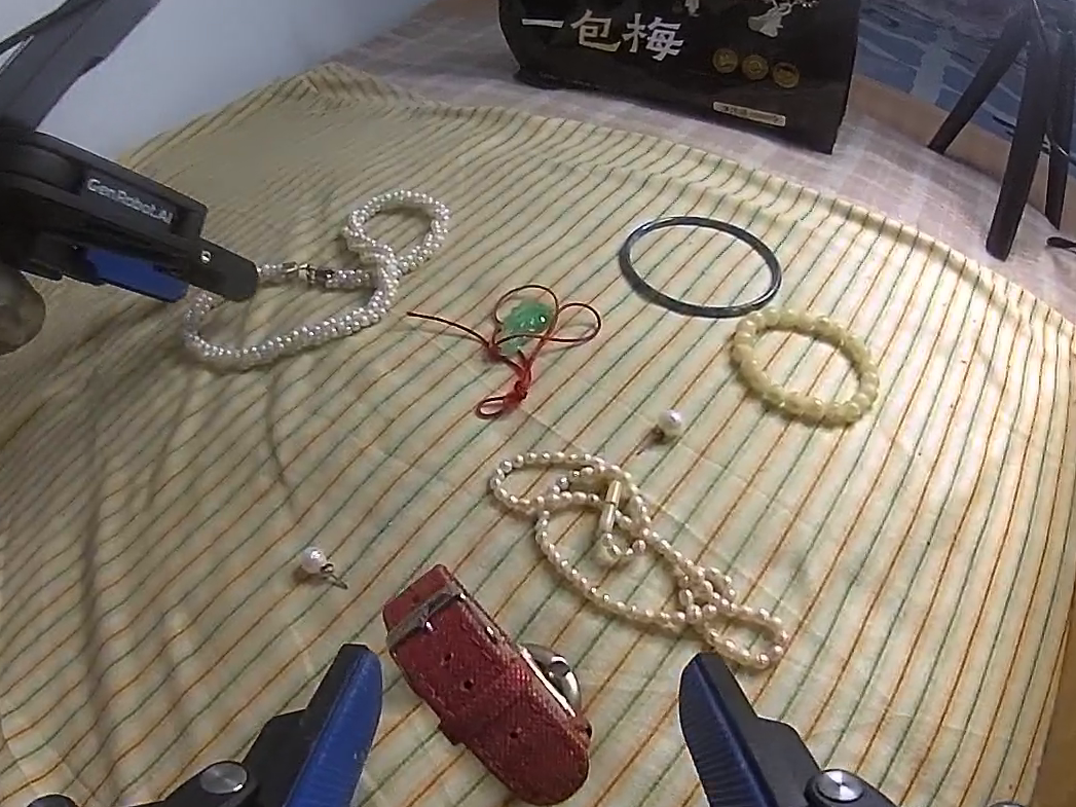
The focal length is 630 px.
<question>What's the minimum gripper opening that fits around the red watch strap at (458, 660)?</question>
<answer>2.3 centimeters</answer>
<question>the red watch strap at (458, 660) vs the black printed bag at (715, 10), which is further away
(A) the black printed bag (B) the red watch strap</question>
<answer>(A)</answer>
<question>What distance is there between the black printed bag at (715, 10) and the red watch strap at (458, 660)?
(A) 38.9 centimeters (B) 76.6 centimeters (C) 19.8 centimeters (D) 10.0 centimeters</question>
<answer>(A)</answer>
